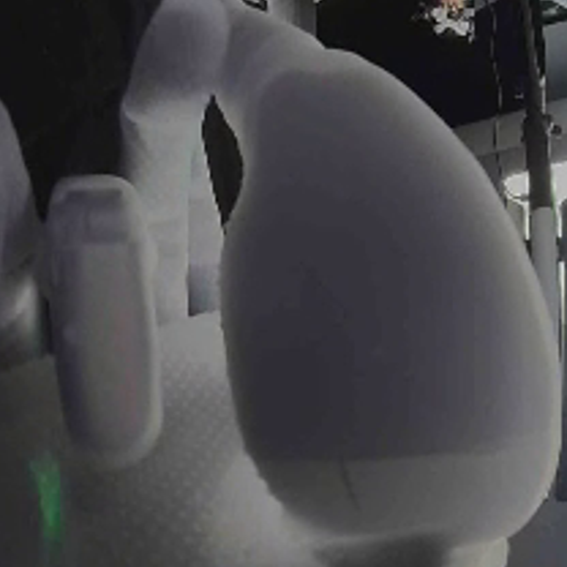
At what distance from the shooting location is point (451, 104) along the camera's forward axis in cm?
252.1

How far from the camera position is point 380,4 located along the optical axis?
222.0 centimetres

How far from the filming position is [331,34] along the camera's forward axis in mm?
2436

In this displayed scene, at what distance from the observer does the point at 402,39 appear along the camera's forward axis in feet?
7.641

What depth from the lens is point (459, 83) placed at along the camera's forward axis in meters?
2.410

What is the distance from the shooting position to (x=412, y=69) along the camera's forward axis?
8.001ft
